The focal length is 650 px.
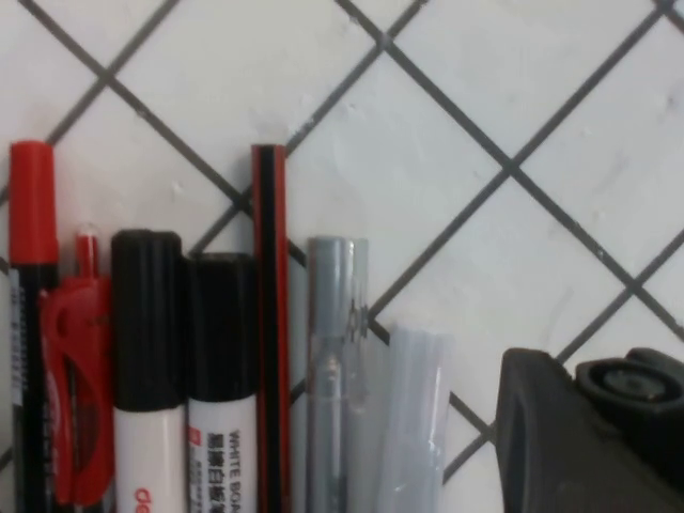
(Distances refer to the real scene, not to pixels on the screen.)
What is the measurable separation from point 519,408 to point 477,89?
77 mm

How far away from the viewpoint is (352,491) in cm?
14.8

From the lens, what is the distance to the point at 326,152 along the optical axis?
0.148m

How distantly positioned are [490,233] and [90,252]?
0.090 metres

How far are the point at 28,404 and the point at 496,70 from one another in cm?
12.7

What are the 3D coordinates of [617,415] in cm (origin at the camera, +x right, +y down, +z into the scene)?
(4.5, 2.4, 10.4)

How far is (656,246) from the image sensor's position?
0.488 ft

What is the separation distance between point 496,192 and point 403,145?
2.4 centimetres

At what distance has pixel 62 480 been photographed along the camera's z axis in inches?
5.57

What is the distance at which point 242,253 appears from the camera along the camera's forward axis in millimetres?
143

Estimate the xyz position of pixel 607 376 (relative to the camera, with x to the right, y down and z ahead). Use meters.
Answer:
(0.046, 0.019, 0.110)

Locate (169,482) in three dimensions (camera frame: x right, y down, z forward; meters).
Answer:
(-0.036, 0.047, 0.140)

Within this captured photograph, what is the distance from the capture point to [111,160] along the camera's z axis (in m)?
0.149

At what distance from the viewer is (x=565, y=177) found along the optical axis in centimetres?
14.8

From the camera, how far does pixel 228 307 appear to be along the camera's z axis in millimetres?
137

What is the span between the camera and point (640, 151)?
147 mm

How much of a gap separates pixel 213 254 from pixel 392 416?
0.183 feet
